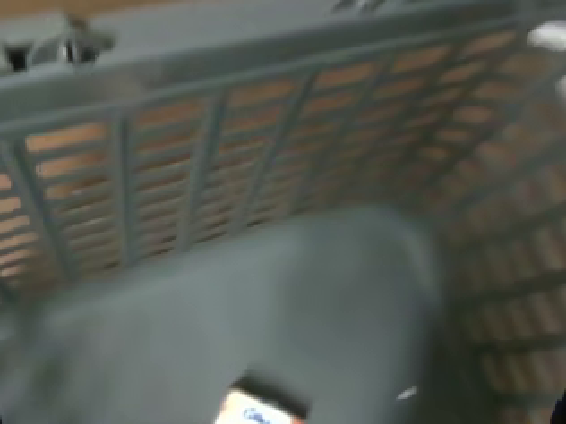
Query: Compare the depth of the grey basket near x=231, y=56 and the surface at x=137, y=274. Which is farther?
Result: the surface at x=137, y=274
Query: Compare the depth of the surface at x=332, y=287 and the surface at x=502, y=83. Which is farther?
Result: the surface at x=332, y=287
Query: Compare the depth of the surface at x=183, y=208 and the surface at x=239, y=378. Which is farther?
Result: the surface at x=239, y=378
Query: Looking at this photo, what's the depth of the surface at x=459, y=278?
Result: 418 mm
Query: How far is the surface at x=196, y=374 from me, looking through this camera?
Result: 382 mm
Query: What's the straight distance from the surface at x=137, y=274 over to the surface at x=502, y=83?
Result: 249 mm
